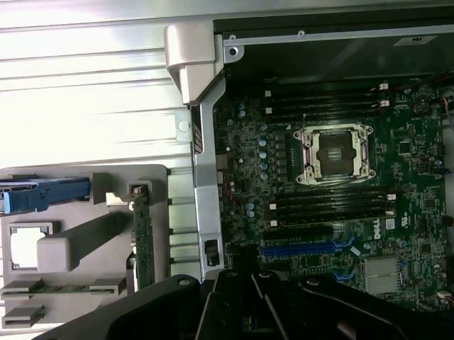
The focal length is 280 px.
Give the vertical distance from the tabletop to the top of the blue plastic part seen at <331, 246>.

Approx. 2.5 centimeters

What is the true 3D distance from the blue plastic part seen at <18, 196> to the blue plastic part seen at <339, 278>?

Approx. 34.7 centimeters

